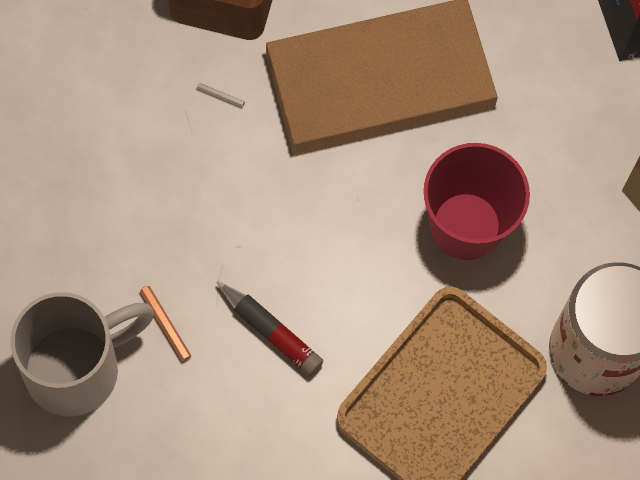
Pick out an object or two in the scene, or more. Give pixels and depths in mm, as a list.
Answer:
- marker [273,330]: 1521 mm

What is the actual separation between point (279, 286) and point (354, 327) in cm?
6.6

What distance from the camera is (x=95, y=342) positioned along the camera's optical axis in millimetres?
1527

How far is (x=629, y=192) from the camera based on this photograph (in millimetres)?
1570

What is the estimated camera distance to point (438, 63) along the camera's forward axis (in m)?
1.583

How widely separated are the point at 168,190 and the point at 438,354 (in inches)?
9.66

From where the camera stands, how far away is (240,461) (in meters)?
1.506

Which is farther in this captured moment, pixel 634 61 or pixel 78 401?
pixel 634 61

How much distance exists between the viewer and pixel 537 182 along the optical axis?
158.2cm

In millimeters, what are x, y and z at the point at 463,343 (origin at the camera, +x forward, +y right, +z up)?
(1536, 109, -79)

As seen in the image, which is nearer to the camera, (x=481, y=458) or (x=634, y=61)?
(x=481, y=458)

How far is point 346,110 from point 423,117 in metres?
0.061

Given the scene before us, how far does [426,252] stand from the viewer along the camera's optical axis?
5.122 feet

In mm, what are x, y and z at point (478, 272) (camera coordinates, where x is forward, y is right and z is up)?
(1558, 122, -25)

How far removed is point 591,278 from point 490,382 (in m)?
0.133

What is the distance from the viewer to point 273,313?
5.060 ft

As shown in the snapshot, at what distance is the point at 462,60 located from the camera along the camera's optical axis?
1.585 metres
